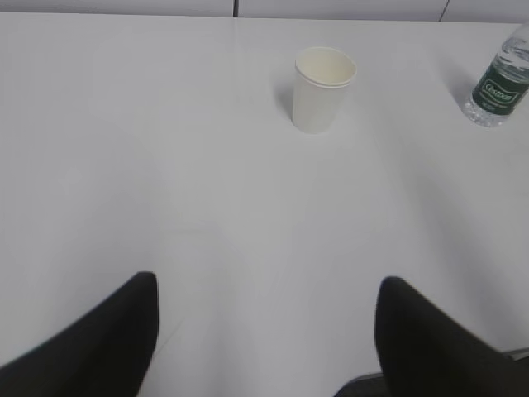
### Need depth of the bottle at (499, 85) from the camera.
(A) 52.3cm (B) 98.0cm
A

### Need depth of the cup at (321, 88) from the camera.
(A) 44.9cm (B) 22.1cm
A

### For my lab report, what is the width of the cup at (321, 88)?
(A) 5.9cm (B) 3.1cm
A

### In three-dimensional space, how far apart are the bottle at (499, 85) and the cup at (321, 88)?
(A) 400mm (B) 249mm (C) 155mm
B

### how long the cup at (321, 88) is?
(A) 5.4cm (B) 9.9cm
B

